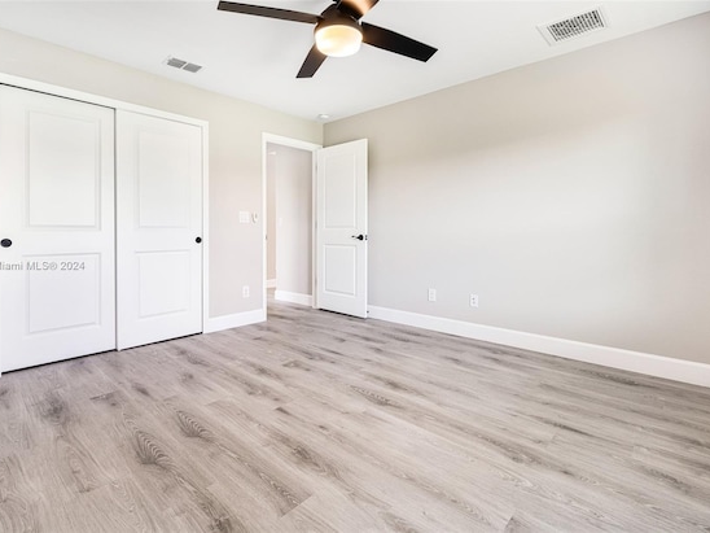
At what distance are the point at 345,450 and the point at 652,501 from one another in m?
1.22

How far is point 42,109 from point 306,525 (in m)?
3.35

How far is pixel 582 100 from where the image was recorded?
120 inches

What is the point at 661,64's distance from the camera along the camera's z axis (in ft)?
9.08

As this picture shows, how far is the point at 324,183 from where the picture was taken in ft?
15.8

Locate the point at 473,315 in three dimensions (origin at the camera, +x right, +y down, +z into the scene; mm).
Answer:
(1169, 491, 3742)

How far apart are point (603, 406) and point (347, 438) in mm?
1596

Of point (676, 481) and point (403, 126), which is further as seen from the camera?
point (403, 126)

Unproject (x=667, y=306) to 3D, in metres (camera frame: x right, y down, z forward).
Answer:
(2.24, 0.29, 2.79)

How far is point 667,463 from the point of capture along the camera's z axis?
1752mm

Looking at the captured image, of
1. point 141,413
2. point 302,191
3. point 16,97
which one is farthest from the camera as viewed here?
point 302,191

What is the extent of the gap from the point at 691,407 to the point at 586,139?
200 cm

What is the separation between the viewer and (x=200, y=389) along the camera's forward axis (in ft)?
7.79

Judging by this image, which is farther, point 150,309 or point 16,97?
point 150,309

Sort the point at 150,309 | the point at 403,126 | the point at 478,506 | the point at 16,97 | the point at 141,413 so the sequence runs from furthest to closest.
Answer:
the point at 403,126 → the point at 150,309 → the point at 16,97 → the point at 141,413 → the point at 478,506

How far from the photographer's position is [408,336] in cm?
375

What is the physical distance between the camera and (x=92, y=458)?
160cm

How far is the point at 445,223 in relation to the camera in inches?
154

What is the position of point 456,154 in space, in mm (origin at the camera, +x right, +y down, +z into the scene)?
(1014, -1123, 3778)

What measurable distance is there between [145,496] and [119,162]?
275 cm

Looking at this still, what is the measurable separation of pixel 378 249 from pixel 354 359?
1756 mm

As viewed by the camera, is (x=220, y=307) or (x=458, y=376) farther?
(x=220, y=307)

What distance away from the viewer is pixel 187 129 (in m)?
3.53
